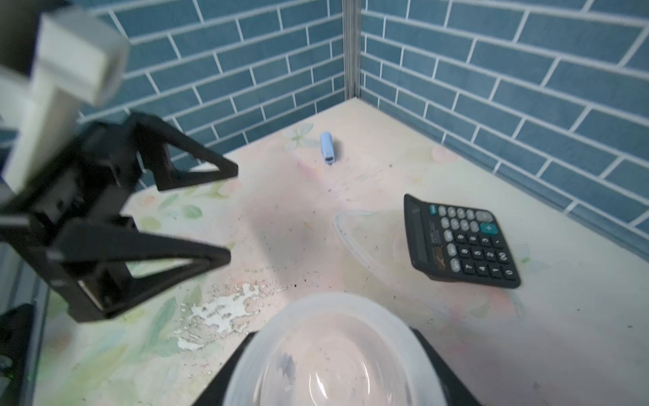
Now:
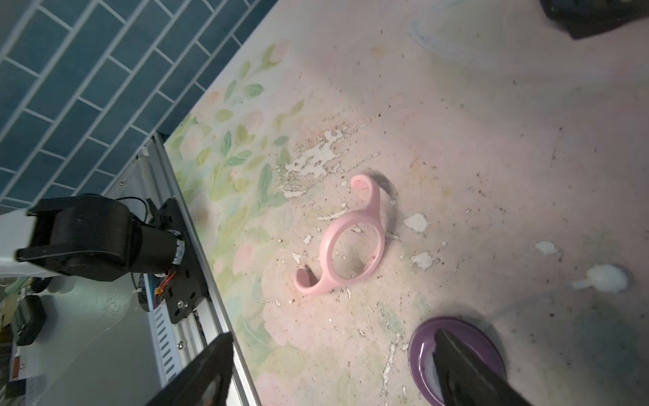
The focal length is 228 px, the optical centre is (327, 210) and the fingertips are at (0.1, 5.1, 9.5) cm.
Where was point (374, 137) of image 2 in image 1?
[286, 307]
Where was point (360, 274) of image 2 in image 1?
out of view
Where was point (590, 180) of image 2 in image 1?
out of view
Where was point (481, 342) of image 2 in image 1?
out of view
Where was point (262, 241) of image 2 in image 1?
[126, 402]
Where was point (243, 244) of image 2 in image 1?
[97, 402]
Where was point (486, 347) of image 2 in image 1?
out of view
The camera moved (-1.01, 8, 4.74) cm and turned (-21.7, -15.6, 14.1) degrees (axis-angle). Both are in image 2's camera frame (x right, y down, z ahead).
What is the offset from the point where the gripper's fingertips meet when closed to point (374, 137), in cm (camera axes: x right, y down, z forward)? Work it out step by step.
Same point in image 1: (286, 307)
Lens distortion: small, but non-square pixels can throw off triangulation
Depth by eye ≈ 27.4 cm
Right of the camera ≈ 5.7 cm
Down from the camera ≈ -8.1 cm
From the fingertips = (right, down, depth) − fingertips = (5.7, -8.1, 27.4) − (0.1, 5.1, 9.5) = (5.6, -13.2, 17.9) cm
Between the fingers? no
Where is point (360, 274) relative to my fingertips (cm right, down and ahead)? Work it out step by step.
Same point in image 1: out of view, so can't triangulate
Depth by eye ≈ 22.5 cm
Right of the camera ≈ 3.3 cm
Down from the camera ≈ 5.9 cm
From the fingertips = (right, down, depth) − fingertips = (3.3, 5.9, 22.5) − (0.1, 5.1, 9.5) = (3.2, 0.8, 13.0) cm
Between the fingers? no
